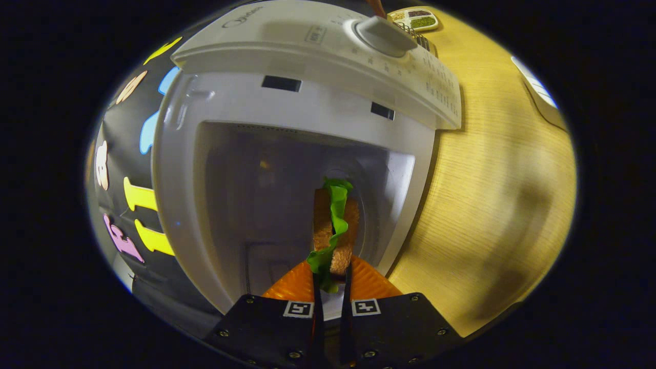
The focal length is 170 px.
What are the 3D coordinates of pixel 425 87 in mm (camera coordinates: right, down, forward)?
(65, -77, 76)

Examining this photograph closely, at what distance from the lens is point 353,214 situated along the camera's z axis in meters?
0.130

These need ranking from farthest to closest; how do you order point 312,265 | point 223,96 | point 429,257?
point 429,257 > point 312,265 > point 223,96

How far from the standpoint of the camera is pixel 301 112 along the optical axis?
0.084 metres

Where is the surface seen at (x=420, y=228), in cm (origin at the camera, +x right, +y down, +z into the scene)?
(11.2, 5.6, 17.4)

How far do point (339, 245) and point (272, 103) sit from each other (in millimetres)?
116

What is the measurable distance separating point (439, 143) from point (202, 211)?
23.9 cm

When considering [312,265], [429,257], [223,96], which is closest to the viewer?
[223,96]

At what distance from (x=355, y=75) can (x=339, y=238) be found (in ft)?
0.406

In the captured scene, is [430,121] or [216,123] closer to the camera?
[216,123]

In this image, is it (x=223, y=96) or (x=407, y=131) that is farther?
(x=407, y=131)

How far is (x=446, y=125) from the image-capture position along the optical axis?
0.374 feet

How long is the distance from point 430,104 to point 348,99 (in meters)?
0.060

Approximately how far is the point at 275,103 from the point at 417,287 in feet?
0.860

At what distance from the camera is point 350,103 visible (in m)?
0.092

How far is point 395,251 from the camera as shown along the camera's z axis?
0.578 feet

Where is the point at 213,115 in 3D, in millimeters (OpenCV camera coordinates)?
(-64, -45, 65)

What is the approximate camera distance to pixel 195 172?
0.078m

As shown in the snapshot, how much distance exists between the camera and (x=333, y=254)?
113 mm

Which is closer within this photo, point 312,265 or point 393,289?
point 393,289

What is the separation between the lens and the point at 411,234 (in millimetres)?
185

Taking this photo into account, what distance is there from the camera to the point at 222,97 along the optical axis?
0.062 m

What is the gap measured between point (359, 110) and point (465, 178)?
5.13 inches
